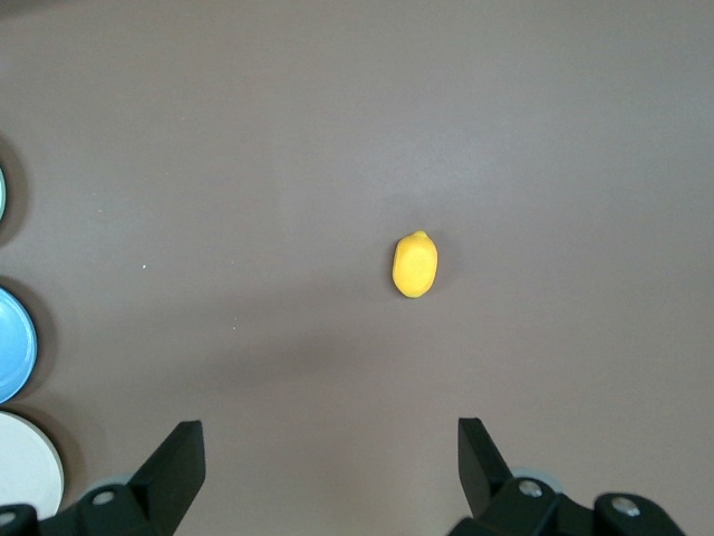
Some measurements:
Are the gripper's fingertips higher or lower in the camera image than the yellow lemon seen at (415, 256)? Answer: lower
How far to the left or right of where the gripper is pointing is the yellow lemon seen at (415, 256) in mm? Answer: right 88
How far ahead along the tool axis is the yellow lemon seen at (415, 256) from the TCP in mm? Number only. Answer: 413
